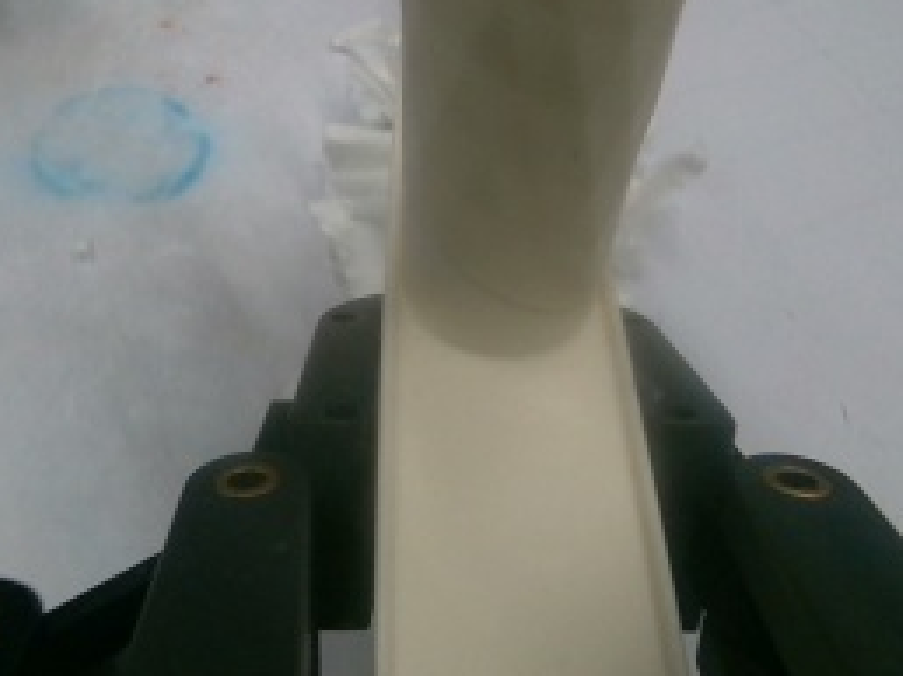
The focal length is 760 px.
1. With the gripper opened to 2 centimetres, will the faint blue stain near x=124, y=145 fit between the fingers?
no
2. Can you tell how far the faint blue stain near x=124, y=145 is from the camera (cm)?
21.6
